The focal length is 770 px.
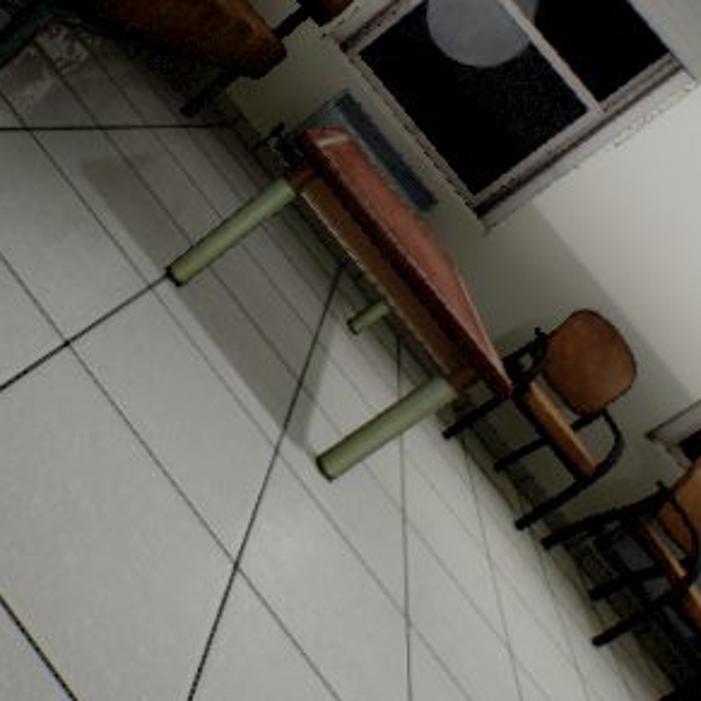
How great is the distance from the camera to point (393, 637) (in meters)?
1.92

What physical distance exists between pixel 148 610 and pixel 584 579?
3778 millimetres

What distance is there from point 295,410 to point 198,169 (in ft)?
3.95

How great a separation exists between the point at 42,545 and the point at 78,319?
0.53 meters

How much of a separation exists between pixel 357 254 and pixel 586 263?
2.62m

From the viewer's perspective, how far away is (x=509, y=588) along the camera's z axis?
310 cm

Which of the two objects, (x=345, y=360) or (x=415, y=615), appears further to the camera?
(x=345, y=360)

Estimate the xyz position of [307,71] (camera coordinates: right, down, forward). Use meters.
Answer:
(-0.24, -1.54, 4.04)

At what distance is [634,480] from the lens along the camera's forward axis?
15.1 feet

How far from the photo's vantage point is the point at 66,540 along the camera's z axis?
3.61ft

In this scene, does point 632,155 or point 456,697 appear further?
point 632,155

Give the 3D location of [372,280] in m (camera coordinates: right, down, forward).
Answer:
(0.04, -0.19, 1.98)

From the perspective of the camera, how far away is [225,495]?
5.22 feet

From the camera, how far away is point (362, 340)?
11.8 feet

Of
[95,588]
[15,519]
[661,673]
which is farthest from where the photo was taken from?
[661,673]

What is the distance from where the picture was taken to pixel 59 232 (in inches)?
62.6

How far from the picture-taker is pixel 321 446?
2256 millimetres

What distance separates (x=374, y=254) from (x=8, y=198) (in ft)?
2.95

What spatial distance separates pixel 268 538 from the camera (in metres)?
1.65

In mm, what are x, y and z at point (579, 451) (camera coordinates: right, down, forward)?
(956, 388, 3731)

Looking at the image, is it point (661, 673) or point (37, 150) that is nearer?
point (37, 150)

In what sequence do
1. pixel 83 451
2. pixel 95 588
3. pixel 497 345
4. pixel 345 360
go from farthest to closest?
pixel 497 345, pixel 345 360, pixel 83 451, pixel 95 588

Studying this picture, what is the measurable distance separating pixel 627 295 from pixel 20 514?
3804mm
